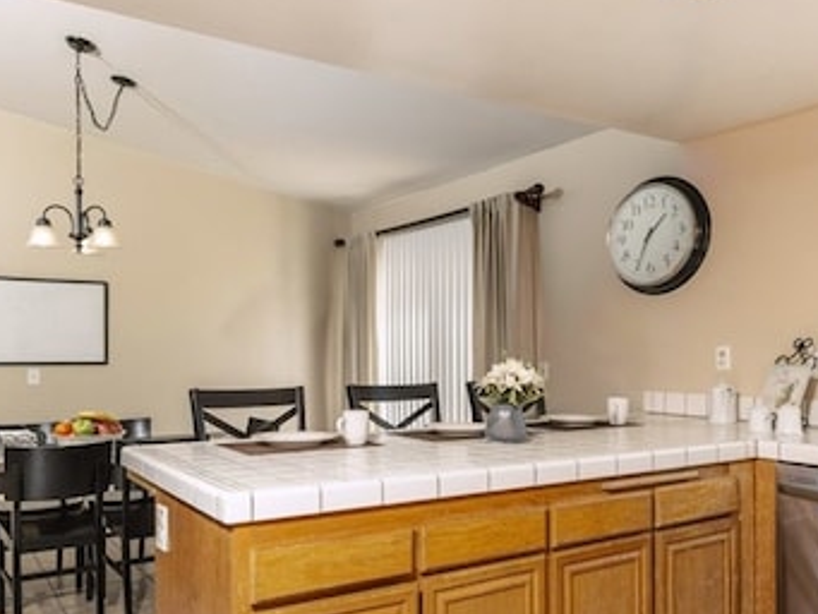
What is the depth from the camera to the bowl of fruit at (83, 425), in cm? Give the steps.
Edges: (52, 428), (122, 425)
Physical span across the line of sight ≈ 37.0 cm
Span in pixels = √((122 − 52)² + (428 − 425)²) = 70 px
Focal length ≈ 730 px
Depth = focal length × physical span ÷ span in pixels = 730 × 37.0 ÷ 70 = 385.9 cm
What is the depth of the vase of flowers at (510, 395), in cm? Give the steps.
Edges: (510, 357), (510, 442)
Physical span across the line of sight ≈ 29.0 cm
Span in pixels = 442 − 357 = 85 px
Depth = focal length × physical span ÷ span in pixels = 730 × 29.0 ÷ 85 = 249.1 cm
